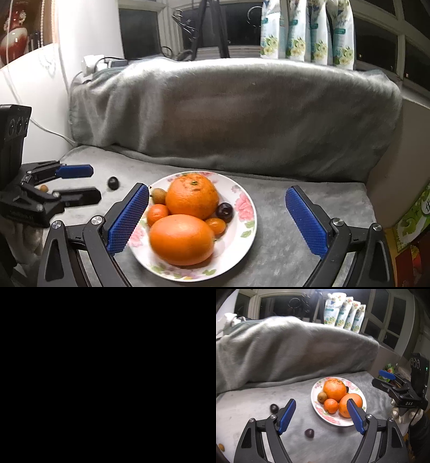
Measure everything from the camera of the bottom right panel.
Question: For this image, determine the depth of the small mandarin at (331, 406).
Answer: 7.9 in, roughly.

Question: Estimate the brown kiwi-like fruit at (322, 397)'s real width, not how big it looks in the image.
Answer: It measures about 1.0 in.

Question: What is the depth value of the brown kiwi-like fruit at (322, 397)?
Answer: It's about 8.4 in away.

